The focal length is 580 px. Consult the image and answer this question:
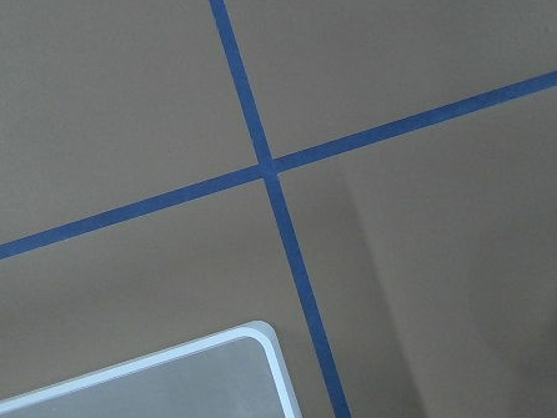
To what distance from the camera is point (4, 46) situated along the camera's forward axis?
41.6 centimetres

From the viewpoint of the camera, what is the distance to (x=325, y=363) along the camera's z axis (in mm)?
389

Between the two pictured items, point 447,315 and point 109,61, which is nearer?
point 447,315

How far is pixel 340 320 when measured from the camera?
1.279 feet

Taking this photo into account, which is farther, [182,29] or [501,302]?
[182,29]

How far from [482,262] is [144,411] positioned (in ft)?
0.81

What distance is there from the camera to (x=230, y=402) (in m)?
0.39

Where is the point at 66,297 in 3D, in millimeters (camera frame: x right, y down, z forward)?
(-147, 62, 402)

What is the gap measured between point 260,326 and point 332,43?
200mm

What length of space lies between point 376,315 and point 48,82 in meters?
0.28

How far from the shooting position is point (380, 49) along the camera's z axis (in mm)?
398

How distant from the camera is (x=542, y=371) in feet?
1.25

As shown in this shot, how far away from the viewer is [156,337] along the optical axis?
0.40 metres

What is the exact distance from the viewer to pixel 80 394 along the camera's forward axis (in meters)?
0.40

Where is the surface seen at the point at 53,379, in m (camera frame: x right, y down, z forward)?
(-0.156, 0.118, 0.400)

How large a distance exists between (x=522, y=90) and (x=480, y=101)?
0.03 metres

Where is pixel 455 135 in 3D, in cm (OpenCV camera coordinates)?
(11.8, -4.9, 39.2)

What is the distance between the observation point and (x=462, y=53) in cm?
39.4

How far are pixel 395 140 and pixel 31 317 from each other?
0.917ft

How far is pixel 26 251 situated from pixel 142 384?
124 mm
